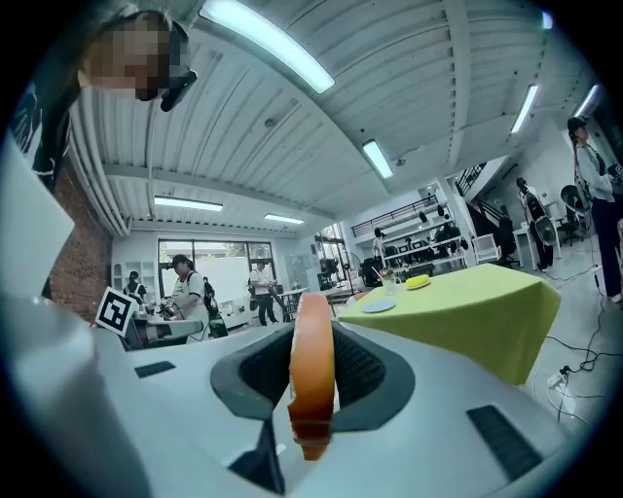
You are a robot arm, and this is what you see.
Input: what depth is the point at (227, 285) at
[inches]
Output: 152.7in
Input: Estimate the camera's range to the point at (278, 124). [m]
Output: 1.523m
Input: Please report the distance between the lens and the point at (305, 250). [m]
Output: 5.723m
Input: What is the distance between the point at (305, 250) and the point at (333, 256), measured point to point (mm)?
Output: 1263mm
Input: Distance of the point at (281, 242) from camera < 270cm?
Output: no
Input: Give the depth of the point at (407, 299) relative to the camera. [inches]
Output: 23.5in
